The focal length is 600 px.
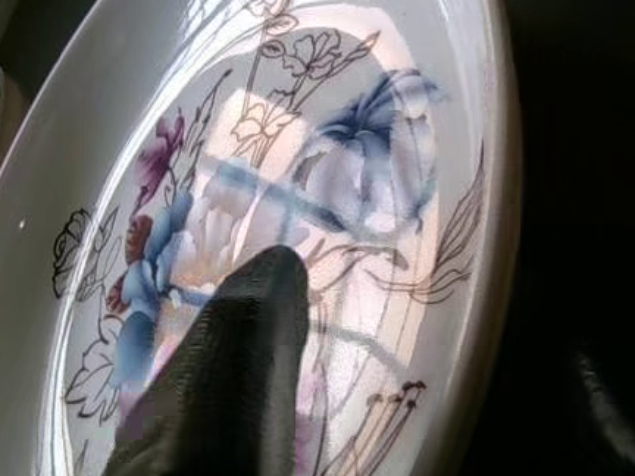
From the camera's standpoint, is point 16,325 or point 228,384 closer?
point 228,384

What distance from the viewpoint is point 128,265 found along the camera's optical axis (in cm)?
19.0

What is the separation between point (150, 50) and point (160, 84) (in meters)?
0.011

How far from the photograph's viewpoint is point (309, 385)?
0.115m

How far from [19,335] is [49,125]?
72mm

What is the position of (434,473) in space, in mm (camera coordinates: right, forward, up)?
(13, 68, -27)

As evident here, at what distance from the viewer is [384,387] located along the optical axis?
3.94 inches

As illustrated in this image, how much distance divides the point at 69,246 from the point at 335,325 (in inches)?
5.22

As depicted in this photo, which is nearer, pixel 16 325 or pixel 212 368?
pixel 212 368

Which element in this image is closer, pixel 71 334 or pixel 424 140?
pixel 424 140

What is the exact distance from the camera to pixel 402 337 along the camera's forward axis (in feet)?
0.332

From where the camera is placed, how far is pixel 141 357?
16.6 centimetres

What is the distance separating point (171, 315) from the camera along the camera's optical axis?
0.162 meters

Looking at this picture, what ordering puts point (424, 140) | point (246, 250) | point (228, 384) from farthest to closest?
point (246, 250) > point (424, 140) > point (228, 384)

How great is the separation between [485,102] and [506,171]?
0.011 m

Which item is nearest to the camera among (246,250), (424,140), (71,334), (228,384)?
(228,384)

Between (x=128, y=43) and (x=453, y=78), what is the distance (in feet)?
0.428

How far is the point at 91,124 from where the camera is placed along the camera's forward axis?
20.4 cm

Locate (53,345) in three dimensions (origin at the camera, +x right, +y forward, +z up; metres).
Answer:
(-0.088, 0.203, -0.036)

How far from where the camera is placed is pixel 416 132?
0.116 meters

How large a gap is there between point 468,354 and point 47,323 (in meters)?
0.179

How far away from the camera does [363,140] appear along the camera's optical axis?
12.9 cm

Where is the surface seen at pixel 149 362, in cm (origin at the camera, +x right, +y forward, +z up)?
(-4.5, 16.2, -3.3)
